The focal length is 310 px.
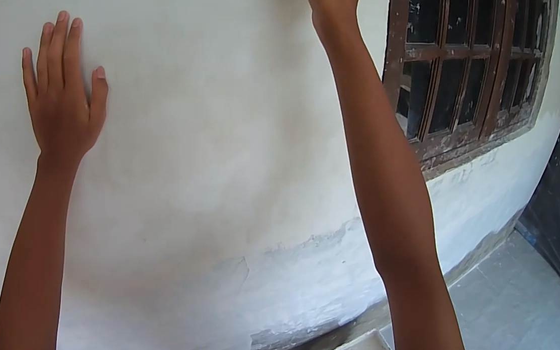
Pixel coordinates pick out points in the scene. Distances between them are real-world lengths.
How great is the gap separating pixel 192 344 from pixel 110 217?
574 millimetres

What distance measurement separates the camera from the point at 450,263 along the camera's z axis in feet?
4.464

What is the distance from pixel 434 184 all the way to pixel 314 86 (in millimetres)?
510

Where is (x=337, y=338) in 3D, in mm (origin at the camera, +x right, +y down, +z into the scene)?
(287, 726, 1224)

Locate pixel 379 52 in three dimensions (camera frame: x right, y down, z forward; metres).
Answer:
(0.166, -0.188, 0.448)

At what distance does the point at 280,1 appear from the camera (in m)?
0.340

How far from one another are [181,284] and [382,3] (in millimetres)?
619

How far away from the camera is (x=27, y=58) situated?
0.775 ft

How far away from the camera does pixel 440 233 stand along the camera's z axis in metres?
1.028

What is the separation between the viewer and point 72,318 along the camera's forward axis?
0.531 meters

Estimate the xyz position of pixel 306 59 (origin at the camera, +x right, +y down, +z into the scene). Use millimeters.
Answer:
(40, -155, 401)

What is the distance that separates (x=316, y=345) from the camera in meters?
1.192

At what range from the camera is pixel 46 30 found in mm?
232

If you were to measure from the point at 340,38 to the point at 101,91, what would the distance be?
0.263 meters

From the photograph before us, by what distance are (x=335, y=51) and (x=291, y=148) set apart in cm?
21.1

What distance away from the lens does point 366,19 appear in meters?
0.409

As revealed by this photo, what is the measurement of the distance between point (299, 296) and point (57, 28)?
811mm

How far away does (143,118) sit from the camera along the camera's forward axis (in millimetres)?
346
